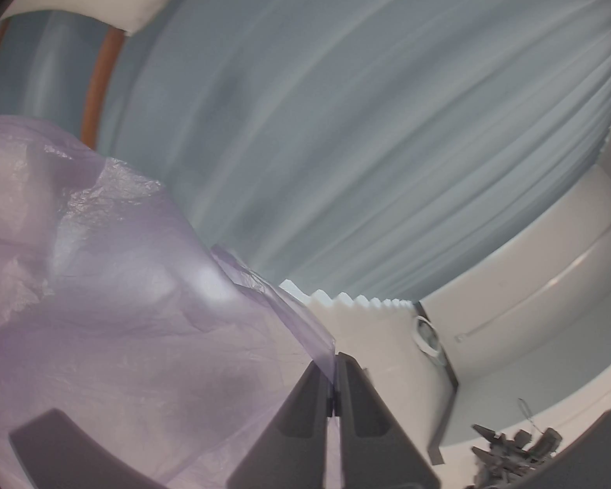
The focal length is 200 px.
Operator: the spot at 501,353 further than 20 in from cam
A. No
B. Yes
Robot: B.
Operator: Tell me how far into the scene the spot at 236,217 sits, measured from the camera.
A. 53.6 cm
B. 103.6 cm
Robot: A.
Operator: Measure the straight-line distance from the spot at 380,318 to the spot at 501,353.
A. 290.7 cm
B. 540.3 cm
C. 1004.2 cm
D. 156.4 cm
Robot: D.
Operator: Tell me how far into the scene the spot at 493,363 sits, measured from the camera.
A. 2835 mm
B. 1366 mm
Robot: B.
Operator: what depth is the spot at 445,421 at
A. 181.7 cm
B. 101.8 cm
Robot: B.
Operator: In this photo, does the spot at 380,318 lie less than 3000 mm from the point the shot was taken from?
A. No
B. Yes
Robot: B.
